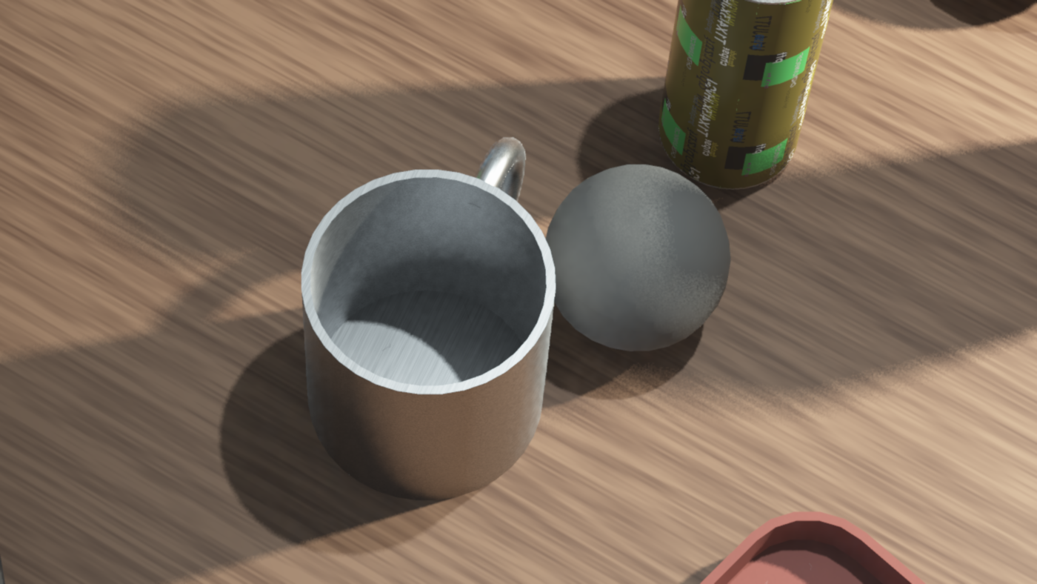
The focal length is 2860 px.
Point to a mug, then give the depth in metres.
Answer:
[429, 319], 1.037 metres

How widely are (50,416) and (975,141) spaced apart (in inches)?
14.25

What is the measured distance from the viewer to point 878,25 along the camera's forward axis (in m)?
1.109

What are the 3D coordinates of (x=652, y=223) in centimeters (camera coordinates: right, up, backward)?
(4.6, 2.4, -98.8)

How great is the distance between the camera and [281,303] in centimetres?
104.2

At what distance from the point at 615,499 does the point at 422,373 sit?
8.3 centimetres

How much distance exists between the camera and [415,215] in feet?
3.256

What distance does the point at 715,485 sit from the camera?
1.016 metres

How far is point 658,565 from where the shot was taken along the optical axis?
1.001m

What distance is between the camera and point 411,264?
3.358 ft

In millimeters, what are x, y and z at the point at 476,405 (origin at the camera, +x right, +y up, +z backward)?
(-14, -38, -947)

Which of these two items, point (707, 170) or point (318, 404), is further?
point (707, 170)

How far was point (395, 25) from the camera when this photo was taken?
110.0 centimetres

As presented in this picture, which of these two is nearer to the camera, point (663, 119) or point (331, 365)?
point (331, 365)

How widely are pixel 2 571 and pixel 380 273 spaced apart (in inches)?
6.64

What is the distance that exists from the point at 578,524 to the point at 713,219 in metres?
0.117

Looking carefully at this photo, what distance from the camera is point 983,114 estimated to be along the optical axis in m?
1.092
